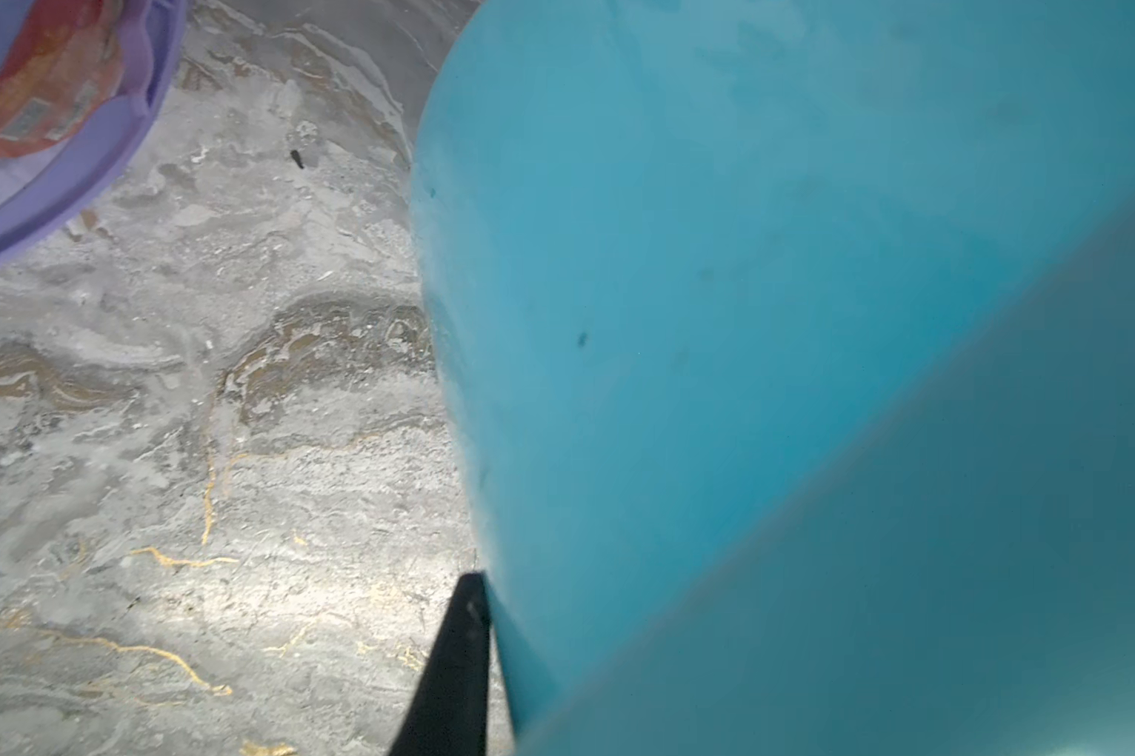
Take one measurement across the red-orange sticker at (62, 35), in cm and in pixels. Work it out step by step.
Real size ~ 2.7 cm
Edges: (26, 18), (123, 64)
Size in pixels = sqrt((123 - 26)**2 + (64 - 18)**2) = 107 px
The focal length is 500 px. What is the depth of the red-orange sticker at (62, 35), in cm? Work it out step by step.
Depth = focal length * real size / size in pixels = 500 * 2.7 / 107 = 12.6 cm
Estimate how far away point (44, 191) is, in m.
0.139
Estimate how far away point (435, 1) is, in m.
0.262
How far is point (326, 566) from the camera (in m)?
0.263
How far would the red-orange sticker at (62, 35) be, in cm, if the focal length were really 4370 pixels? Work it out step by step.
Depth = focal length * real size / size in pixels = 4370 * 2.7 / 107 = 110.3 cm
